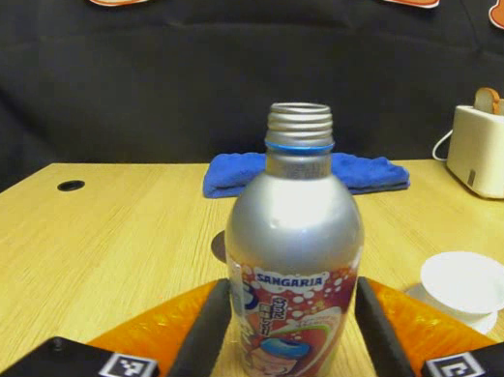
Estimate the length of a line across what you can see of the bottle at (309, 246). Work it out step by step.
Real size ~ 5.5 cm
Edge pixels: (225, 246), (361, 246)
Size in pixels = 361 - 225 = 136 px
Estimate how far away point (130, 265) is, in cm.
26.6
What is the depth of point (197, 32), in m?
0.499
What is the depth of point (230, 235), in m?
0.123
